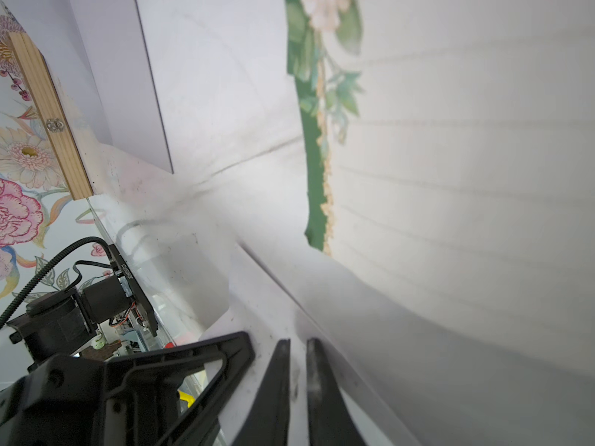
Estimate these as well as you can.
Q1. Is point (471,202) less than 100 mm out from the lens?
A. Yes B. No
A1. A

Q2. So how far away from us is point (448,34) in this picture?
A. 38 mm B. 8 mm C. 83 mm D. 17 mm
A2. A

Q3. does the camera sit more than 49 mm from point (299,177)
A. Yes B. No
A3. A

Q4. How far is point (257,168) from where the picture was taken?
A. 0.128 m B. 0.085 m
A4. B

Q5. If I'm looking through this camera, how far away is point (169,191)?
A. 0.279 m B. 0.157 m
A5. B

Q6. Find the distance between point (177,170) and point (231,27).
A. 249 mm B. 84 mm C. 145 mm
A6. B

